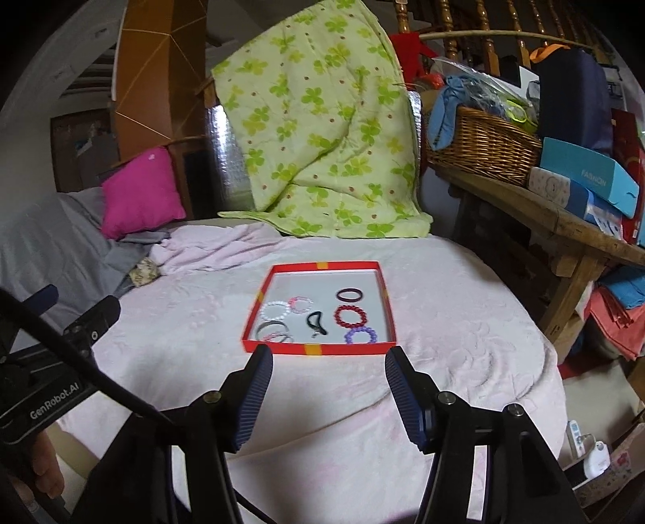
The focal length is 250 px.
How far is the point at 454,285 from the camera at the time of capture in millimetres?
561

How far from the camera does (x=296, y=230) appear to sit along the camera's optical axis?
0.87 meters

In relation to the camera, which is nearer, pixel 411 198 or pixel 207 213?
pixel 411 198

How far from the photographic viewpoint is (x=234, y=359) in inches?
16.09

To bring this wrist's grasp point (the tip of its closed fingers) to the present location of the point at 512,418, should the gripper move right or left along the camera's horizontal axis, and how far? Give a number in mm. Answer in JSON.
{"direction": "right", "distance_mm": 64}

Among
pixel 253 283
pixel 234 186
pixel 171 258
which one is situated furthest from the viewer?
pixel 234 186

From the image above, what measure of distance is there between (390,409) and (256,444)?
0.631 feet

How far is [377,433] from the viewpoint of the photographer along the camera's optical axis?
28.5cm

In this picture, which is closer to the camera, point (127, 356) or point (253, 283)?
point (127, 356)

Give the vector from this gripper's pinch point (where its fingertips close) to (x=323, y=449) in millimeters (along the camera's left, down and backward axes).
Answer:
(6, 178, -142)

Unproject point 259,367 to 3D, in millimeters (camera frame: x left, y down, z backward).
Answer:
(28, 35, -98)

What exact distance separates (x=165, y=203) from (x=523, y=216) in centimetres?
115.9

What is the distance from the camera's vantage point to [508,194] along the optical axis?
1.509 feet

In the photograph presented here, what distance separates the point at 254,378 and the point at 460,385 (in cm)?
36.1

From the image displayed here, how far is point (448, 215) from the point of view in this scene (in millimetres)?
1124

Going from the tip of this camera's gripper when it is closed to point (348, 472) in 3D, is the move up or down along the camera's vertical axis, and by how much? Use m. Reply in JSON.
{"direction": "down", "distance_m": 0.200}

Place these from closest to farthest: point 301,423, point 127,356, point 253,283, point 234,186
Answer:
1. point 301,423
2. point 127,356
3. point 253,283
4. point 234,186

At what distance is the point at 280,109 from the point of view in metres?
0.86

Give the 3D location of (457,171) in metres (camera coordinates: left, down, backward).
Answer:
(-0.458, -0.398, -0.719)

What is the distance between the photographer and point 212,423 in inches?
2.50

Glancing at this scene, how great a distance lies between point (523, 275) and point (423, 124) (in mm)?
739

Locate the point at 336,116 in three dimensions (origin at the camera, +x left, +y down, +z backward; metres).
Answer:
(-0.041, -0.696, -0.856)

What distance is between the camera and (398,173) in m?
0.94

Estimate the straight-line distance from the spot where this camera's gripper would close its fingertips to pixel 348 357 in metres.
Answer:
0.28

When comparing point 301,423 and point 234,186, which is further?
point 234,186

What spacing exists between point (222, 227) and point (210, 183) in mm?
485

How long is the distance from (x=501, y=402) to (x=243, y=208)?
124.0 centimetres
